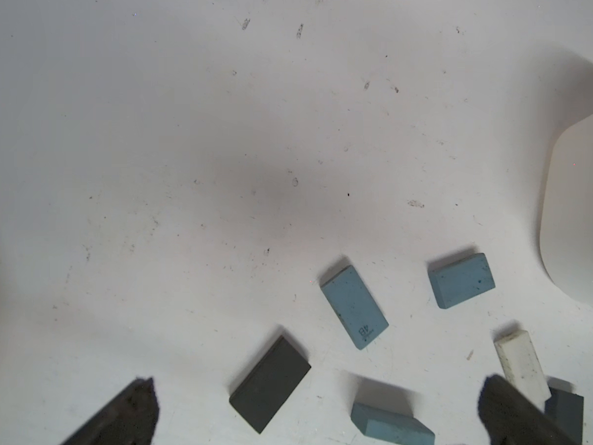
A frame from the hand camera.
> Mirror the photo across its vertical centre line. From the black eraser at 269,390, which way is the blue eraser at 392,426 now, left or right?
left
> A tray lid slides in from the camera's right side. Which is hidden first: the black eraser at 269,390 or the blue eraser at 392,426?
the blue eraser
